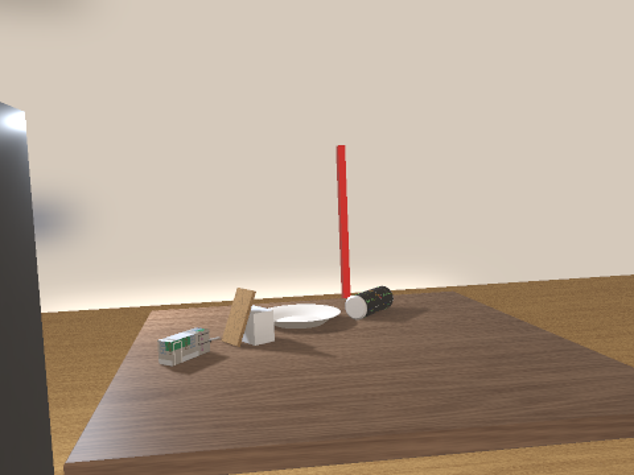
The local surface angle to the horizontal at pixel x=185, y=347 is 90°.
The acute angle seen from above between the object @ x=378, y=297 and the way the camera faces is 34°.
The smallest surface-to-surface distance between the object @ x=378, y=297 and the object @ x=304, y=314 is 14 millimetres.
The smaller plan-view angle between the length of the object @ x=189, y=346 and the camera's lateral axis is 61°.
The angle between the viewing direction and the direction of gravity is 85°.
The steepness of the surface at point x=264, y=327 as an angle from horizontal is 90°.
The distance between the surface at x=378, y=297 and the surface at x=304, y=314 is 167 millimetres.
